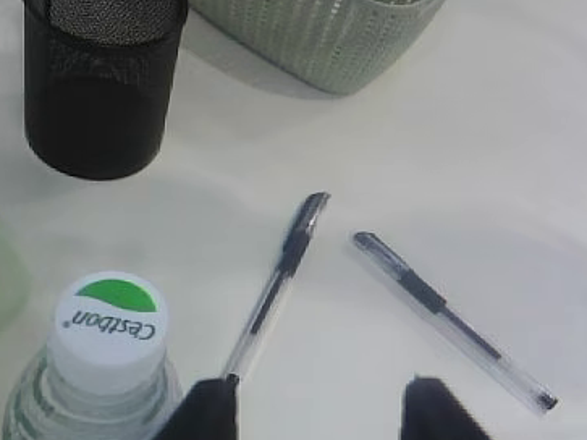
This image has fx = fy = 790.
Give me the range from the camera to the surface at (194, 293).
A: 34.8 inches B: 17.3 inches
B
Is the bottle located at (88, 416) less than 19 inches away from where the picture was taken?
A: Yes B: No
A
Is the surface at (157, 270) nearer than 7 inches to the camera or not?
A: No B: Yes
A
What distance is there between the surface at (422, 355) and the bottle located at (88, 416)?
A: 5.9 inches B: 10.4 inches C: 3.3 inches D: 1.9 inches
B
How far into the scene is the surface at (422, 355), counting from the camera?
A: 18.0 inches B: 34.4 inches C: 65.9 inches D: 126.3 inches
A
